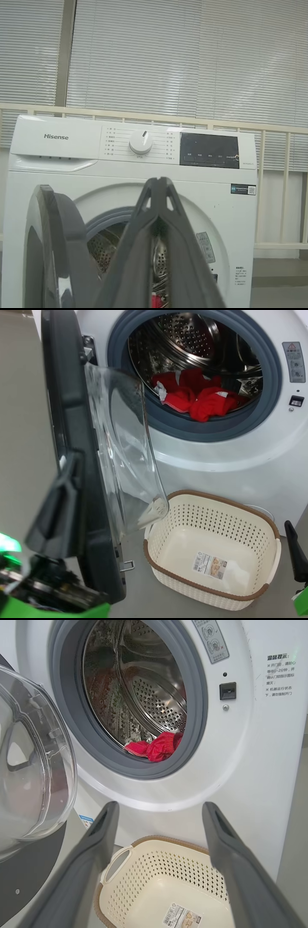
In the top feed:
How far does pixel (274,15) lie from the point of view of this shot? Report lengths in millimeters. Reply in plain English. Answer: In camera coordinates, pixel (274,15) has a depth of 1594 mm.
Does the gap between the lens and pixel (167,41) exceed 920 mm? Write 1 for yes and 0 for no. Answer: 1
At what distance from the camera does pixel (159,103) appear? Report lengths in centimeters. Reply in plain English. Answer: From the viewpoint of this photo, pixel (159,103) is 151.4 cm away.
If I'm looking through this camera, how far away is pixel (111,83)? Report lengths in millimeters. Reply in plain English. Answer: The distance from the camera to pixel (111,83) is 1491 mm.
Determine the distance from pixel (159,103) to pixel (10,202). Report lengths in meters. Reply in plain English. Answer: Measured point to point, pixel (159,103) and pixel (10,202) are 1.205 m apart.
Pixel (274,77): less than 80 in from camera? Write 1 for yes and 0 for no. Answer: 1
